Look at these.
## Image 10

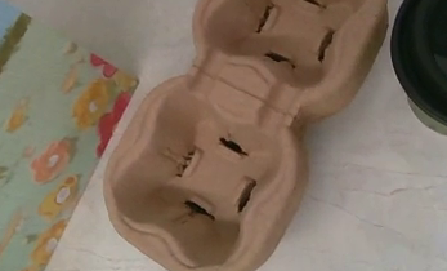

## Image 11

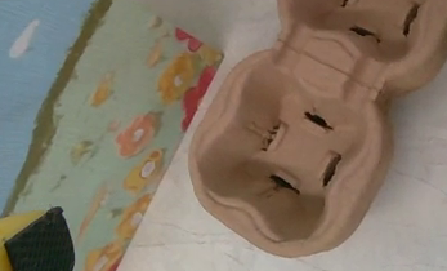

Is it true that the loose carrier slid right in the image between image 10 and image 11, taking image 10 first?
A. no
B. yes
B
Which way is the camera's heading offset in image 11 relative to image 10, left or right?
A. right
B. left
B
